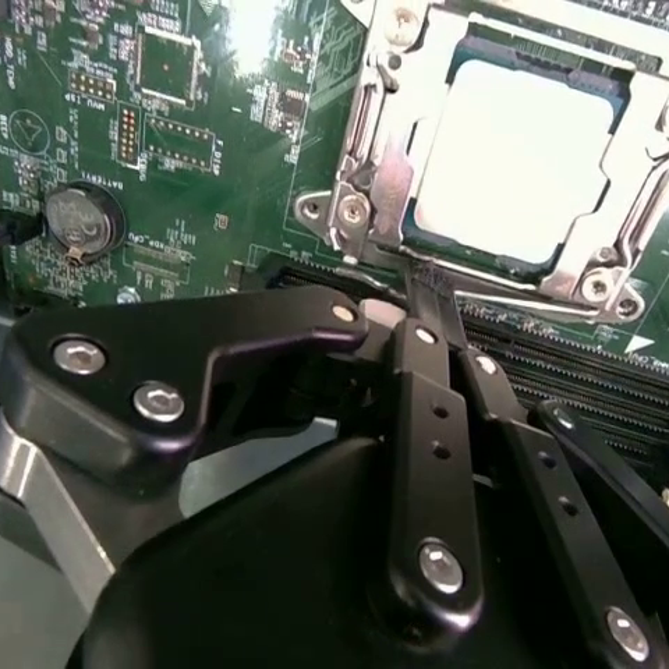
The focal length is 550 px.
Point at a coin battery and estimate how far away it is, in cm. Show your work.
Position in the image: (80, 222)
Edges: (67, 185), (102, 256)
Size in the image = √((102 - 67)² + (256 - 185)²) = 79 px
Real size ≈ 2.2 cm
Depth = focal length · real size / size in the image = 550 · 2.2 / 79 = 15.3 cm
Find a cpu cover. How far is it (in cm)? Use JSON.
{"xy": [637, 209], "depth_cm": 14.0}
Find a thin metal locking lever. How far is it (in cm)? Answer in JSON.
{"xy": [354, 133], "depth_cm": 14.0}
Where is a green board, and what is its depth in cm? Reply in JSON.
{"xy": [213, 209], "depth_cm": 16.1}
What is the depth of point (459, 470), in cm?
8.3
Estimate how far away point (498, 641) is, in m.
0.07
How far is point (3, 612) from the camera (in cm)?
10.9
